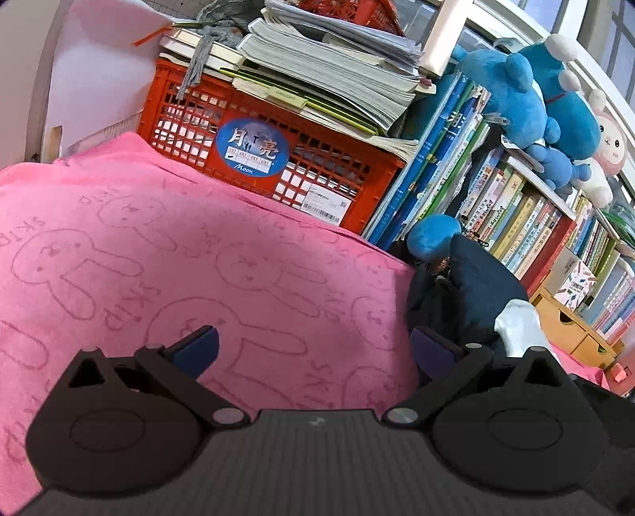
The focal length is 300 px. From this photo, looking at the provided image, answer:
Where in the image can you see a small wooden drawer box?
(572, 330)

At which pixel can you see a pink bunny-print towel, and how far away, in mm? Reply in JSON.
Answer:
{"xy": [199, 254], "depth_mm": 230}

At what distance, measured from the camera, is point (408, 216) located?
40.2 centimetres

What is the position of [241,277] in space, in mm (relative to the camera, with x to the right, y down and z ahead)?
(-61, 17, 233)

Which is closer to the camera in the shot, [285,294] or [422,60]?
[285,294]

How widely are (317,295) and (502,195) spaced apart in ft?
1.16

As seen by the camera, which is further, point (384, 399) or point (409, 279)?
point (409, 279)

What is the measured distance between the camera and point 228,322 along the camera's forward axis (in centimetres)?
18.7

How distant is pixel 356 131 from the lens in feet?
0.89

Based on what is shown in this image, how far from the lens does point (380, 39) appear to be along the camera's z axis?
26.1 centimetres

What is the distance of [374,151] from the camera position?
0.34 meters

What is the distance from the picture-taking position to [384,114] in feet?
0.89

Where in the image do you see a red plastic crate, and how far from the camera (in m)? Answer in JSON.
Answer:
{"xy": [254, 147], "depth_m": 0.362}

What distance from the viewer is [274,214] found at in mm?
356

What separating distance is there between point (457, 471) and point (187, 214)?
289 millimetres

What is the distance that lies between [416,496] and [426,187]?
1.288 feet

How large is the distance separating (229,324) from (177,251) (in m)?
0.08

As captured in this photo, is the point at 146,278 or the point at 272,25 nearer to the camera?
the point at 146,278

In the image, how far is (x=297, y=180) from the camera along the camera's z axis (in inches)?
14.75

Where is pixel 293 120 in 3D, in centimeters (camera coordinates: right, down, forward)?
(-2.9, -16.7, 33.7)
